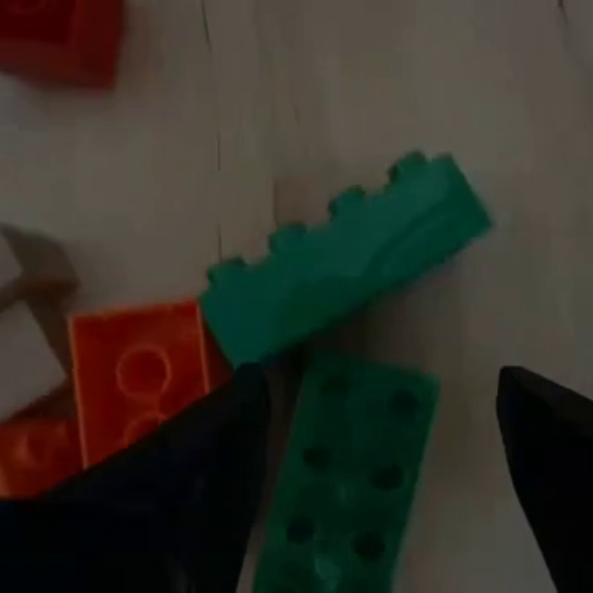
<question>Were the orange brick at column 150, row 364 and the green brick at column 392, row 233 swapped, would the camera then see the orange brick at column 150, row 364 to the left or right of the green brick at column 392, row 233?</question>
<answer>right</answer>
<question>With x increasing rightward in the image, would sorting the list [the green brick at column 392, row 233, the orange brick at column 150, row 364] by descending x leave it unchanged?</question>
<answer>yes</answer>
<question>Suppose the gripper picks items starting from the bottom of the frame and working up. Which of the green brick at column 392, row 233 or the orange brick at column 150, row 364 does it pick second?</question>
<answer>the green brick</answer>
